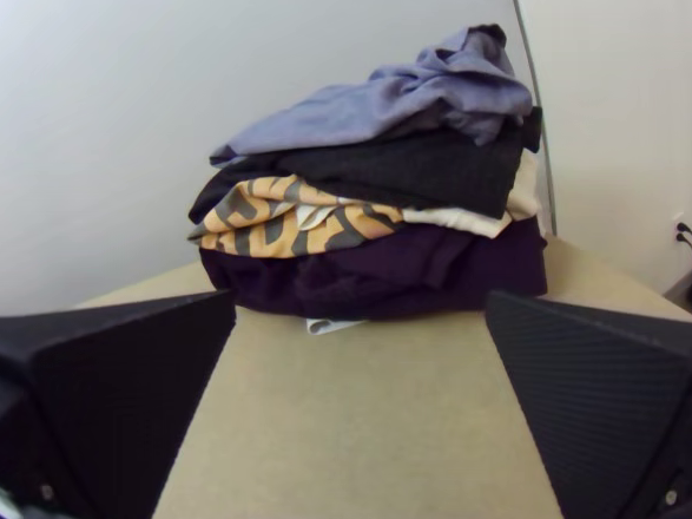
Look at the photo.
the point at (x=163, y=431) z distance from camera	0.073 m
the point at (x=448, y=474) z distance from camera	0.189 m
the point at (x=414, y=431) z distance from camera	0.223 m
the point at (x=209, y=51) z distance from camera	0.549 m
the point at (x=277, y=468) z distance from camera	0.224 m
